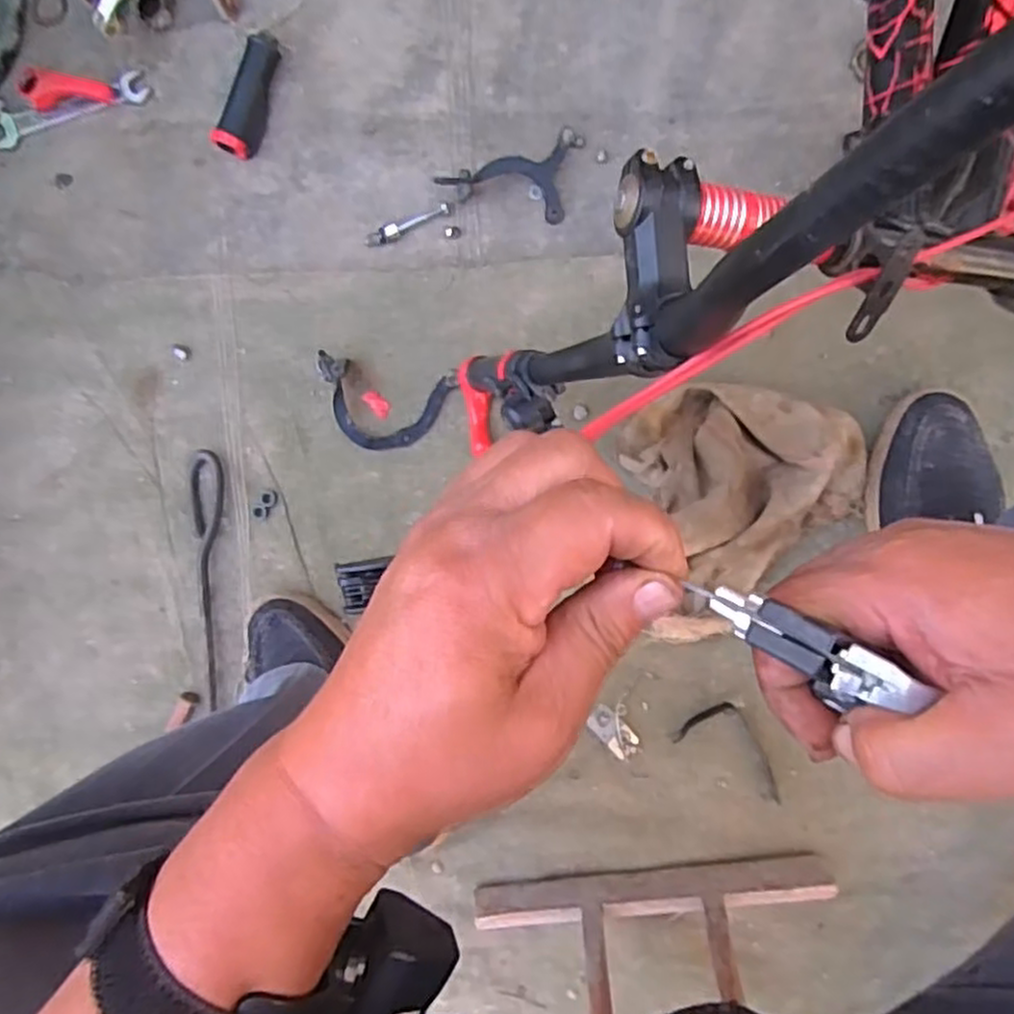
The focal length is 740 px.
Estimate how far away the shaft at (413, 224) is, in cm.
66.6
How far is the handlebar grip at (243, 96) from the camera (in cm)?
65.7
